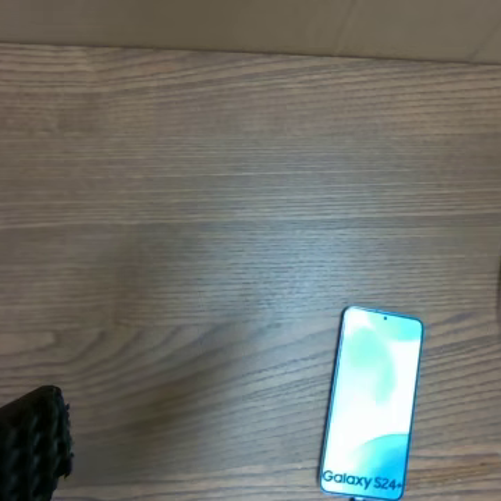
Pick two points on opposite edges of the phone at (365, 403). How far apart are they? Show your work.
Real size ≈ 7.4 cm
Endpoints: (331, 399), (413, 409)
Apparent size = √((413 − 331)² + (409 − 399)²) = 83 px
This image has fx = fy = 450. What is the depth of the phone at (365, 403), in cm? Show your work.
Depth = focal length × real size ÷ apparent size = 450 × 7.4 ÷ 83 = 40.1 cm
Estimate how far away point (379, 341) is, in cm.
40.1
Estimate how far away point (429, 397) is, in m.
0.409
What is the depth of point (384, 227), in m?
0.426
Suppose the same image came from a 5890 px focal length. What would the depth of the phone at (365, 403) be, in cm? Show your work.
Depth = focal length × real size ÷ apparent size = 5890 × 7.4 ÷ 83 = 525.1 cm
